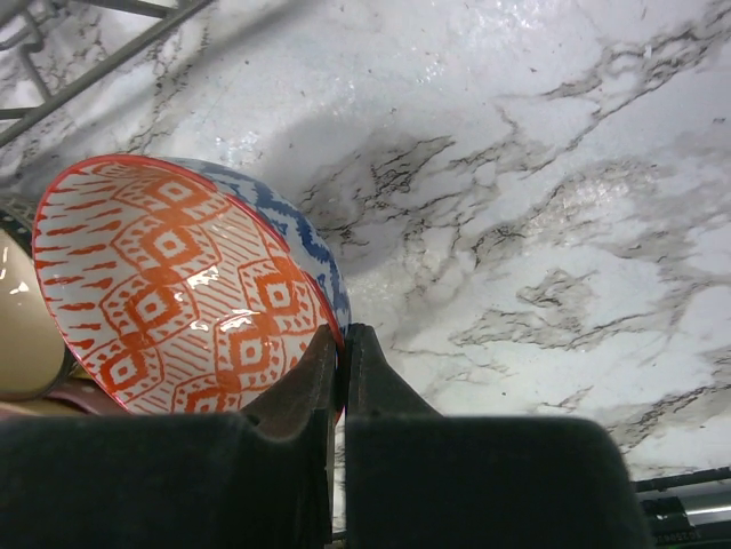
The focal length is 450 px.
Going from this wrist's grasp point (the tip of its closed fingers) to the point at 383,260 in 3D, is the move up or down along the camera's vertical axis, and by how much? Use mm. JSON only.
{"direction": "up", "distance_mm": 28}

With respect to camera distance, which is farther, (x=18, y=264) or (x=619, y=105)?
(x=18, y=264)

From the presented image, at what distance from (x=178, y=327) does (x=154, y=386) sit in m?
0.025

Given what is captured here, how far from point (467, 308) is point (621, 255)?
73 millimetres

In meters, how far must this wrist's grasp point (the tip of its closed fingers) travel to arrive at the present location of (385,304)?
0.085

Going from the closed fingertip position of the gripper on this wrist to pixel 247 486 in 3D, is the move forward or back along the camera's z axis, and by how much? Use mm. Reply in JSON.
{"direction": "back", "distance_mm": 106}

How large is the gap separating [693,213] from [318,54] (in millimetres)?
175

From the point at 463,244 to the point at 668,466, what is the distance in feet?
0.538

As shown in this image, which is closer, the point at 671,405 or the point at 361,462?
the point at 361,462

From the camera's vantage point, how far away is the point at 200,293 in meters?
0.189

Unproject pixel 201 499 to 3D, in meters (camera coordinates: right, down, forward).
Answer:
(-0.012, 0.016, 0.033)

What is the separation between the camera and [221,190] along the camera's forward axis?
11.4 cm

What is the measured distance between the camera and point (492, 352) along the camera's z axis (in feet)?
0.758

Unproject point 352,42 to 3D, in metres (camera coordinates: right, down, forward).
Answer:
(-0.007, -0.100, 0.190)

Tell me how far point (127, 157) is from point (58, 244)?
0.053m

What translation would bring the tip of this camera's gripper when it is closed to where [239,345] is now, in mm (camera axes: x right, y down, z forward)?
(-50, 10, 44)

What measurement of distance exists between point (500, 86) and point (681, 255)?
108mm

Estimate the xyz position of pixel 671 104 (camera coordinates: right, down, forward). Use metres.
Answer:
(0.119, -0.068, 0.174)

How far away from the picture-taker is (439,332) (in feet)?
0.763

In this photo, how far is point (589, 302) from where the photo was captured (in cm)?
21.0

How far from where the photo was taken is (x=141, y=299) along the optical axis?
0.178 meters

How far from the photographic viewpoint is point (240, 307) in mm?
193

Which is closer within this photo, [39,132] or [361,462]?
[361,462]

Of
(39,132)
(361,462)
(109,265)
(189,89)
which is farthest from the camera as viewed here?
(39,132)

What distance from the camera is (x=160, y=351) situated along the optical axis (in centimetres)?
18.2

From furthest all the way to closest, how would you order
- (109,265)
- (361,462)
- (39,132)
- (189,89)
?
(39,132), (189,89), (109,265), (361,462)

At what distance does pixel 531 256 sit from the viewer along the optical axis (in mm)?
208
